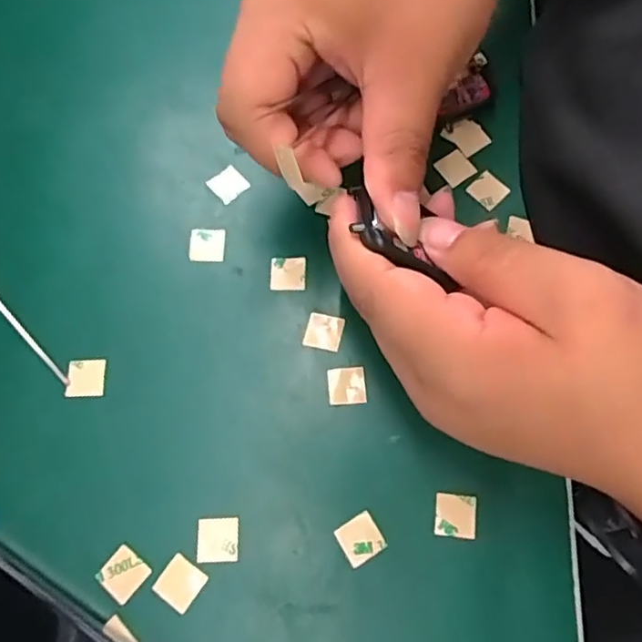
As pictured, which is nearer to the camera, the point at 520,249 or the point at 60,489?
the point at 520,249

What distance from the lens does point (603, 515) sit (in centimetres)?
22.3

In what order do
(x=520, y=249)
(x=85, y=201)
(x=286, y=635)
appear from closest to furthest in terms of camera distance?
(x=520, y=249) < (x=286, y=635) < (x=85, y=201)

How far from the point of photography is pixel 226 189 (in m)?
0.289

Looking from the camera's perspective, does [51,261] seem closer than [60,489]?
No

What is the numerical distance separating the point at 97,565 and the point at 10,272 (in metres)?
0.130

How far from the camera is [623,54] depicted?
0.239 metres

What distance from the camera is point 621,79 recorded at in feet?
0.780

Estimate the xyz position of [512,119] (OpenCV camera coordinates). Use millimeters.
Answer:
(92, -97, 288)

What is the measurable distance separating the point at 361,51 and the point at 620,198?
0.113m

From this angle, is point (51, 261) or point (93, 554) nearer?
point (93, 554)

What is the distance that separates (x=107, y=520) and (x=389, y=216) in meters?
0.159

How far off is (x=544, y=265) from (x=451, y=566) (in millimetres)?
119

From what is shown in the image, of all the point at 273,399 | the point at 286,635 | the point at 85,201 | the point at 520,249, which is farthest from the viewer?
the point at 85,201

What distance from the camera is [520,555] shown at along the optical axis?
0.770 feet

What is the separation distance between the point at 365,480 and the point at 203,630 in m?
0.080

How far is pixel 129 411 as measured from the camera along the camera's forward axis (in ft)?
0.852

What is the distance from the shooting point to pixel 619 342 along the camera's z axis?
7.10 inches

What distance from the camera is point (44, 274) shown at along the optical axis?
0.275 m

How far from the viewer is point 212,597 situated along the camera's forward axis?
0.775 feet

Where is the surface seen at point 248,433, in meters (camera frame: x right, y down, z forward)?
(-0.029, 0.045, 0.253)

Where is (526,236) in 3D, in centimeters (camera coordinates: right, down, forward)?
(9.4, -3.9, 27.6)
